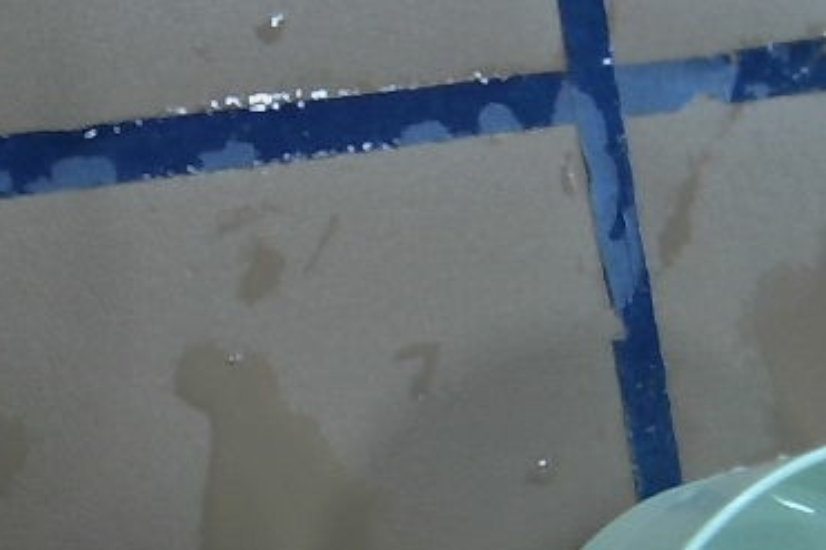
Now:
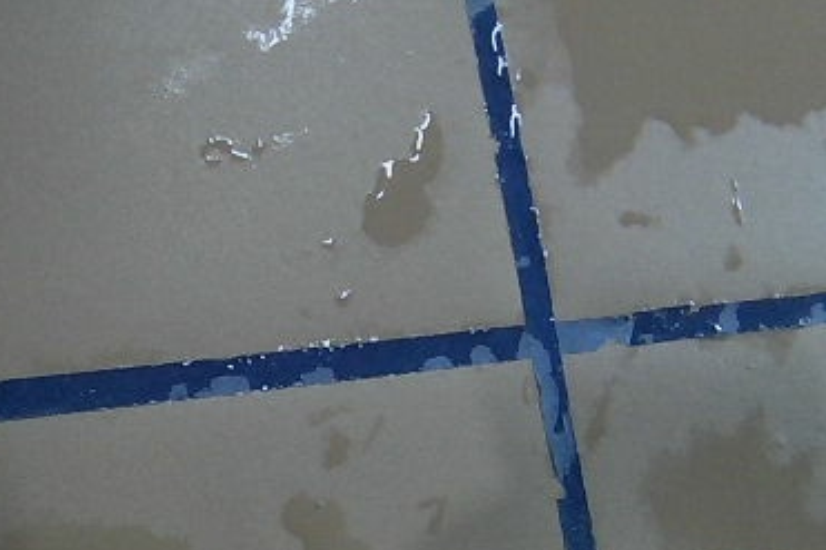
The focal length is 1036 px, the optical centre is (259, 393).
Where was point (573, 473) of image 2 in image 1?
[638, 300]
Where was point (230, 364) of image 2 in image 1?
[83, 138]
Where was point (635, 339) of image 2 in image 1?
[739, 92]
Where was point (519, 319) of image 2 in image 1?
[558, 61]
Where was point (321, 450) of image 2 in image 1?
[237, 274]
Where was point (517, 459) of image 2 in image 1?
[552, 282]
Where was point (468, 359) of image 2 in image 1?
[475, 126]
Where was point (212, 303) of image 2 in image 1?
[49, 39]
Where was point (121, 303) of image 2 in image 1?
out of view
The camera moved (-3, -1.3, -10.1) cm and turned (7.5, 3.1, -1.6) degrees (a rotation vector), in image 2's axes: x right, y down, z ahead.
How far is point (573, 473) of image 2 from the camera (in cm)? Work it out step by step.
Same point in image 1: (638, 300)
Lens distortion: small
With the camera's turn undone = (638, 300) rotated by (-7.5, -3.1, 1.6) degrees = (575, 446)
Parallax in y = 446 - 473 = -27 px
Pixels from centre = 446 - 393 = 53 px
Depth = (focal length * move down - pixels from centre * move ahead) / parallax = (1036 * (-1.3) - 53 * (-10.1)) / (-27) = (-1346.8 - (-535.3)) / (-27) = -811.5 / (-27) = 30.1 cm
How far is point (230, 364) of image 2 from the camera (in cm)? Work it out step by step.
Same point in image 1: (83, 138)
Lens distortion: small
With the camera's turn undone = (83, 138) rotated by (-7.5, -3.1, 1.6) degrees = (35, 271)
Parallax in x = 35 - 230 = -195 px
Pixels from centre = 35 - 259 = -224 px
Depth = (focal length * move right - pixels from centre * move ahead) / parallax = (1036 * (-3) - (-224) * (-10.1)) / (-195) = (-3108 - 2262.4) / (-195) = -5370.4 / (-195) = 27.5 cm
